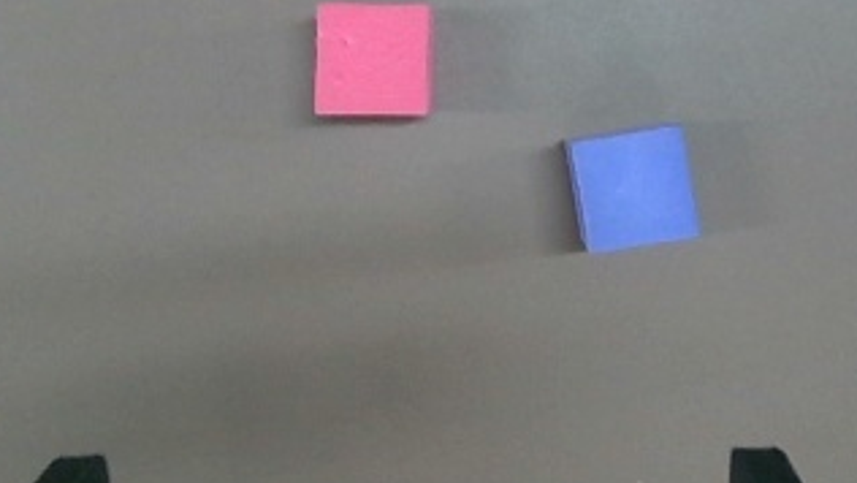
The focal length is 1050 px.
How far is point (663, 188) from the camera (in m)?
0.55
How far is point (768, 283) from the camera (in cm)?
61.3
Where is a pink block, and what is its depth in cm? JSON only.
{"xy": [372, 44], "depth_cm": 55.5}
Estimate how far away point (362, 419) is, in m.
0.61
